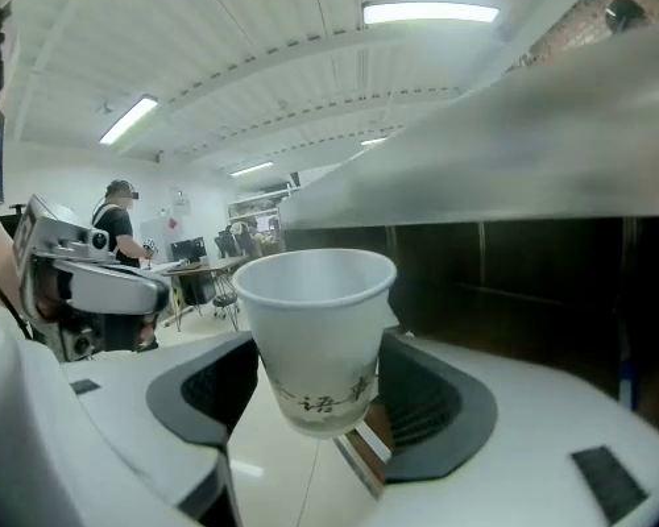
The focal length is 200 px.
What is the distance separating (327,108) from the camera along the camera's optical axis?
2.398 m

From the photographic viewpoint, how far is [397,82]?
1.881 metres

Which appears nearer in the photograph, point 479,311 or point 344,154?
point 479,311

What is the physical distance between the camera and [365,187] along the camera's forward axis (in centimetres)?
19.3

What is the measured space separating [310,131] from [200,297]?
121.82 inches

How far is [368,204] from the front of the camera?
19.7cm

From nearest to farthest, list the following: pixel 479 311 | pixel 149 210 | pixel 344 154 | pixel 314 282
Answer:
pixel 314 282 < pixel 479 311 < pixel 149 210 < pixel 344 154

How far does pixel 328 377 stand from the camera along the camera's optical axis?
0.089 meters

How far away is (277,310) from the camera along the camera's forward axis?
0.072 meters

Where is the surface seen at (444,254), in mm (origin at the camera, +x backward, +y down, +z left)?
(-550, -18, -344)

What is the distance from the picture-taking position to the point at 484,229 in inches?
16.59

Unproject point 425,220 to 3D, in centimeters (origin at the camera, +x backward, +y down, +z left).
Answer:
(-14.3, -3.2, -7.4)

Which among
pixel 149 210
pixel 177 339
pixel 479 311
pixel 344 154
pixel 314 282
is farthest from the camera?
pixel 344 154

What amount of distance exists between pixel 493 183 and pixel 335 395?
0.145m

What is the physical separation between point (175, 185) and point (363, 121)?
11.563 ft

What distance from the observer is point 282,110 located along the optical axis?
227.5cm

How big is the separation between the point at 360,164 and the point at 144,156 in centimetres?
408.6

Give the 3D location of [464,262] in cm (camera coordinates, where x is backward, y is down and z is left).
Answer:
(-49.4, 0.7, -37.1)

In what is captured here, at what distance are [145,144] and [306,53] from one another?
288.9 centimetres

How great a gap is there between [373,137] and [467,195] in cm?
388.9

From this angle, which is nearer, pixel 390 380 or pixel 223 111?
pixel 390 380

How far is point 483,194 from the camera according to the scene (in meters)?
0.099

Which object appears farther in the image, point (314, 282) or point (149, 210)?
point (149, 210)
